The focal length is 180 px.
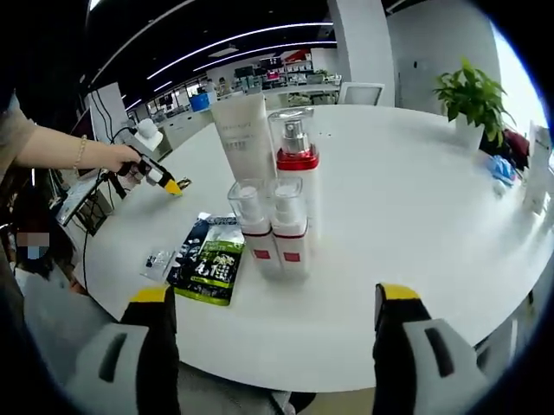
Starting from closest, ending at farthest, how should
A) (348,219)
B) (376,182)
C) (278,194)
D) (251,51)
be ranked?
(278,194) → (348,219) → (376,182) → (251,51)

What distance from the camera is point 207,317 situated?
175mm

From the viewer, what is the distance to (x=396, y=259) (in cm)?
18.4

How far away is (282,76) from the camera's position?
393.8 cm

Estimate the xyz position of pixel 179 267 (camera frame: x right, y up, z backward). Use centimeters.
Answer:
(-14.3, -9.1, -23.6)

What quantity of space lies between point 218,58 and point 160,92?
205.9 centimetres

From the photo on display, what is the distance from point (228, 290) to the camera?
200mm

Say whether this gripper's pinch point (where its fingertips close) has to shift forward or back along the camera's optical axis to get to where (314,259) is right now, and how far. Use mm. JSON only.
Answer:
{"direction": "forward", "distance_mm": 87}

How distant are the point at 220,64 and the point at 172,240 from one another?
19.753 ft

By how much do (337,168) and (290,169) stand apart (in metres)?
0.247

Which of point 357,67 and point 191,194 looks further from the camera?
point 357,67

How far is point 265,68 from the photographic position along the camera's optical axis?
12.453 ft

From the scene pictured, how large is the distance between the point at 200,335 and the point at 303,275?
141 millimetres

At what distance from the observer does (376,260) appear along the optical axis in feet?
0.629

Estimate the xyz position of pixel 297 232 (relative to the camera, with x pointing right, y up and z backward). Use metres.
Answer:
(0.018, -0.020, -0.143)

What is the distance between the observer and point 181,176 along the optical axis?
491 millimetres

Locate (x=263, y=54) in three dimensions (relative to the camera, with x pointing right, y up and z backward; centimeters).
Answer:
(-32.7, 448.6, -391.2)

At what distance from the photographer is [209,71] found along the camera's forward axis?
4.216 metres

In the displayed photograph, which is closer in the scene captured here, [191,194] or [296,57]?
[191,194]

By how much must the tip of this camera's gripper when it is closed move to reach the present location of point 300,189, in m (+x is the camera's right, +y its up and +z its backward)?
(0.008, 0.068, -0.003)

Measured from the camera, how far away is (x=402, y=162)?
0.344 m

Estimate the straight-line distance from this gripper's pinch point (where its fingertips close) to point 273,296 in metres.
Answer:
0.076

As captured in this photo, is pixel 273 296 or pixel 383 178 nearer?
pixel 273 296

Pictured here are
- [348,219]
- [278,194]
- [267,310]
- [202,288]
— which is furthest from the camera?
[348,219]

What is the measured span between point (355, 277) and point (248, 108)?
0.678ft

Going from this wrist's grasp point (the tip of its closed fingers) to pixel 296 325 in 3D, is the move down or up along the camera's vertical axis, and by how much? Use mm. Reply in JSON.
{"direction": "down", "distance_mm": 65}

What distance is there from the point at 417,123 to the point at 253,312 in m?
0.926
